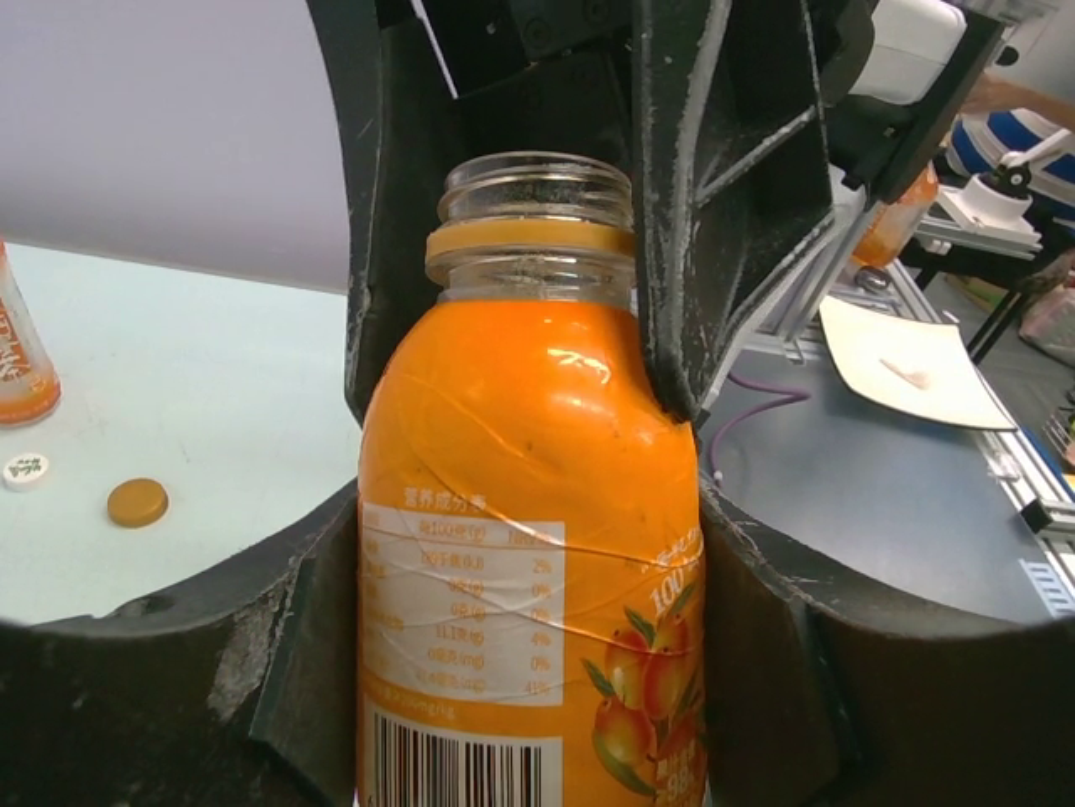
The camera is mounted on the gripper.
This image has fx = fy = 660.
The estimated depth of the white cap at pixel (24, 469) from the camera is 503mm.
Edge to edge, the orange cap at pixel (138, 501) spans 43mm.
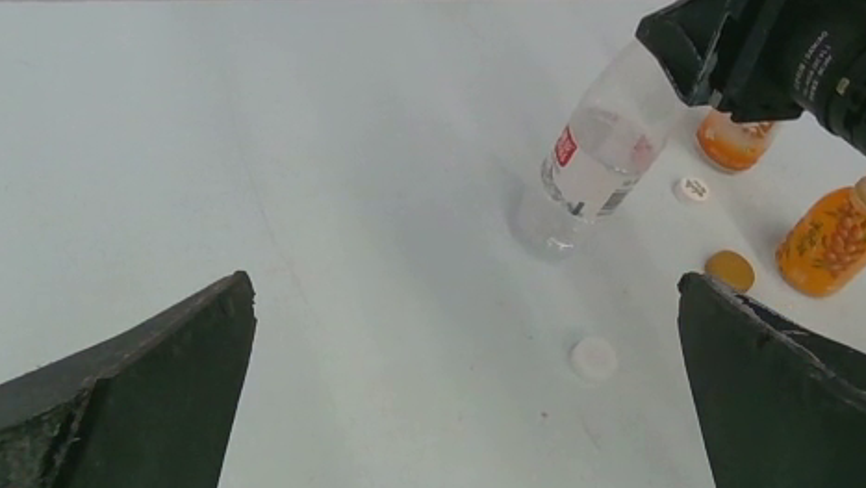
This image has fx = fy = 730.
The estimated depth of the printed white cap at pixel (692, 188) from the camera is 665mm.
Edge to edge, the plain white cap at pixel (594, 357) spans 34mm.
